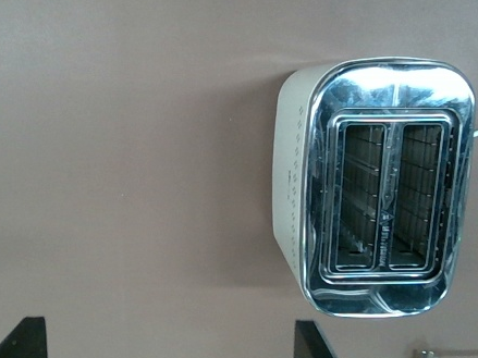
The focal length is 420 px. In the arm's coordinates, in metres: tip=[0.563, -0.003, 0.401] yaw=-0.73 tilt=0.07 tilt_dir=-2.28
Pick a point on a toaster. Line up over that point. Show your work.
Toaster: at (384, 185)
Going straight down, the gripper lands at: (190, 164)
Gap right in the picture ≈ 0.182 m
Gap up in the picture ≈ 0.006 m, after correcting for the viewing angle (in raw pixels, the point is below the landing spot)
Picture right, in the arm's axes = (cos(yaw), sin(yaw)) = (cos(-0.73), sin(-0.73)) = (0.745, -0.667)
Picture up, in the arm's axes = (-sin(yaw), cos(yaw)) = (0.667, 0.745)
Move = gap right * picture right + gap up * picture up = 0.182 * (0.745, -0.667) + 0.006 * (0.667, 0.745) = (0.140, -0.117) m
Goal = tip + move = (0.563, -0.003) + (0.140, -0.117) = (0.703, -0.120) m
Distance to move = sqrt(0.140^2 + (-0.117)^2) = 0.182 m
Lined up before moving (within 0.02 m)? 0.182 >= 0.02, so no
